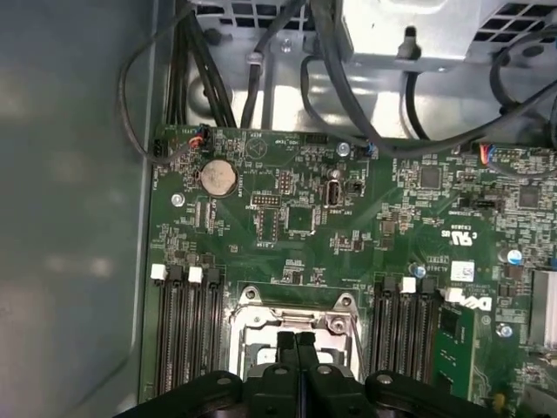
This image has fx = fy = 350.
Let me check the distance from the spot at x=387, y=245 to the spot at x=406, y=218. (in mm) 19 mm
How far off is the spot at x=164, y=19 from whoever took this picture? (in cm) 20.0 cm
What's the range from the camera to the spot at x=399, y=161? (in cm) 20.1 cm
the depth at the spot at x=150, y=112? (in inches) 7.8 in
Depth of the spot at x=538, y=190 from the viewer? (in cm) 19.8 cm
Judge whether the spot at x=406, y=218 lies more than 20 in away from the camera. no
